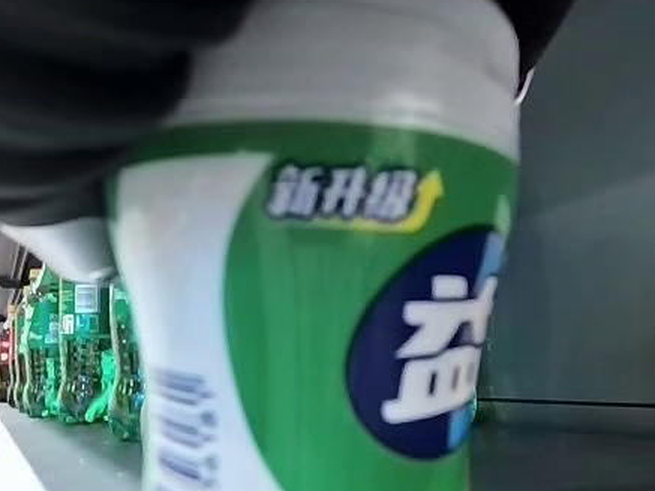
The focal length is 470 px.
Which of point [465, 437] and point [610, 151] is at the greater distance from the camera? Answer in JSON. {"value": "point [610, 151]"}
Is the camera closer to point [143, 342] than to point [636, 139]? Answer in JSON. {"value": true}
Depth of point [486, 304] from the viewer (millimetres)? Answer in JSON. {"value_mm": 63}
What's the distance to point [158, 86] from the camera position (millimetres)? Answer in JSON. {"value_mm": 56}
